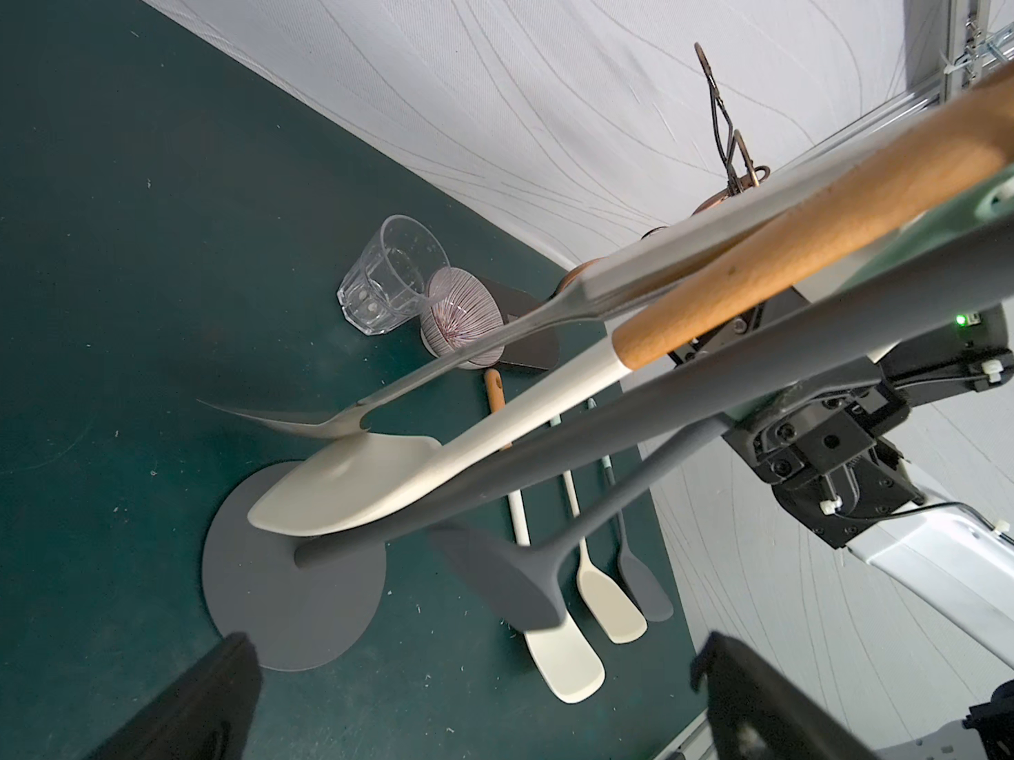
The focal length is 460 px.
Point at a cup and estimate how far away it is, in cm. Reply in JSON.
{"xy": [384, 285], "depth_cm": 41.4}
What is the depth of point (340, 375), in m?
0.428
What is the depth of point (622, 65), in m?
0.563
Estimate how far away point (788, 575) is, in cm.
72.0
